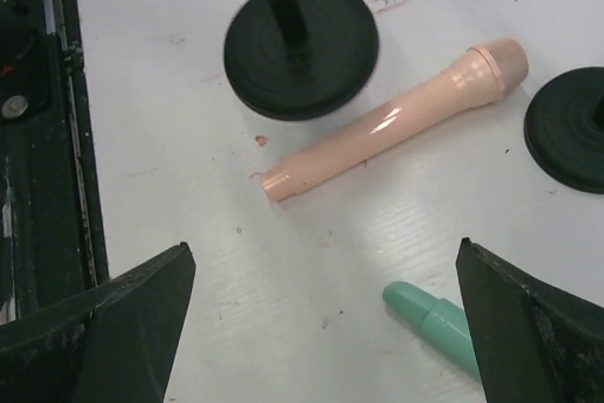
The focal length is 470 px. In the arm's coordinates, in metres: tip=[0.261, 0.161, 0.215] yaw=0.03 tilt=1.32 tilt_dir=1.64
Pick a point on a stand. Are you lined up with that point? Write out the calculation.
Stand: pixel (301, 44)
Going straight down, the gripper lands at: (377, 344)
Error right in the picture ≈ -0.034 m
Error up in the picture ≈ 0.178 m
Picture right, in the arm's axes = (cos(yaw), sin(yaw)) = (cos(0.03), sin(0.03)) = (1.000, 0.030)
Picture up, in the arm's axes = (-sin(yaw), cos(yaw)) = (-0.030, 1.000)
Move = error right × picture right + error up × picture up = -0.034 × (1.000, 0.030) + 0.178 × (-0.030, 1.000) = (-0.039, 0.177) m
Target = tip + move = (0.261, 0.161) + (-0.039, 0.177) = (0.222, 0.338) m
Length of the move = √((-0.039)² + 0.177²) = 0.181 m
Lined up (within 0.02 m)? 0.181 ≥ 0.02, so no
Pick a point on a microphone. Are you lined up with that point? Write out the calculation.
Microphone: pixel (490, 70)
Going straight down, the gripper lands at: (377, 344)
Error right in the picture ≈ 0.101 m
Error up in the picture ≈ 0.194 m
Picture right, in the arm's axes = (cos(yaw), sin(yaw)) = (cos(0.03), sin(0.03)) = (1.000, 0.030)
Picture up, in the arm's axes = (-sin(yaw), cos(yaw)) = (-0.030, 1.000)
Move = error right × picture right + error up × picture up = 0.101 × (1.000, 0.030) + 0.194 × (-0.030, 1.000) = (0.095, 0.197) m
Target = tip + move = (0.261, 0.161) + (0.095, 0.197) = (0.356, 0.358) m
Length of the move = √(0.095² + 0.197²) = 0.219 m
Lined up (within 0.02 m)? 0.219 ≥ 0.02, so no
